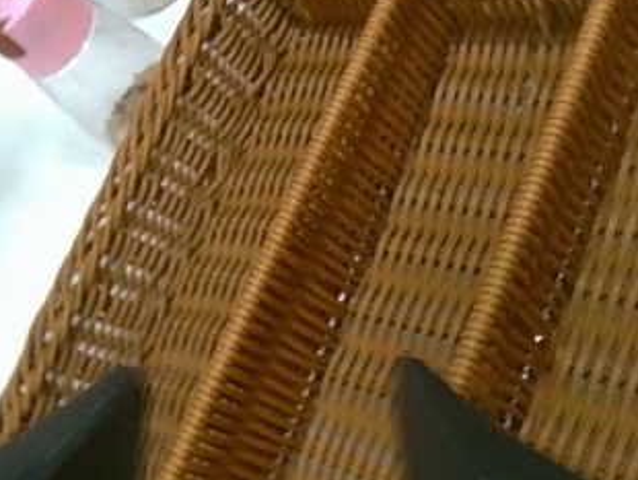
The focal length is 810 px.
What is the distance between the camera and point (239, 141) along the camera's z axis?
15.28 inches

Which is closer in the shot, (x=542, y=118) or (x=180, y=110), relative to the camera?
(x=542, y=118)

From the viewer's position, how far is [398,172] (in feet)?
1.090

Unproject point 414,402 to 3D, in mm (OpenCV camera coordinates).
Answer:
(14, 24, 119)

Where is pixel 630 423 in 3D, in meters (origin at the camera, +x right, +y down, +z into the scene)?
(0.096, 0.056, 0.249)

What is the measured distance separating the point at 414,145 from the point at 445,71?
3.6 cm

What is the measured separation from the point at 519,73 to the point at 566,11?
0.029 metres

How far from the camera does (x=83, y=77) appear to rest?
0.394 metres

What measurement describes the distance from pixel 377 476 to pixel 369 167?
0.116 m

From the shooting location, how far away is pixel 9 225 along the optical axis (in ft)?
1.607

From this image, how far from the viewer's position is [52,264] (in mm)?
451

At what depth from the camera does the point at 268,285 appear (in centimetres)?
28.4

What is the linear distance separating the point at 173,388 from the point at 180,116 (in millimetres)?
120

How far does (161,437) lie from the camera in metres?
0.342

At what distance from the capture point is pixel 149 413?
0.351m

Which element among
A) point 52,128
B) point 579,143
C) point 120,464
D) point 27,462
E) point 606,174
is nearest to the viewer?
point 27,462

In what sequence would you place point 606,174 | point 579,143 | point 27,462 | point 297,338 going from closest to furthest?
point 27,462 → point 579,143 → point 606,174 → point 297,338

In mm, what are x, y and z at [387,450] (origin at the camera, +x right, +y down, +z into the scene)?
(25, 76, 289)

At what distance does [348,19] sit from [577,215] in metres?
0.164

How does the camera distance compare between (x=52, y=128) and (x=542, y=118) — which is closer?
(x=542, y=118)

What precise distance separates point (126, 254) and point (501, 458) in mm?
279

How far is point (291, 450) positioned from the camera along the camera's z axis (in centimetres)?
30.7
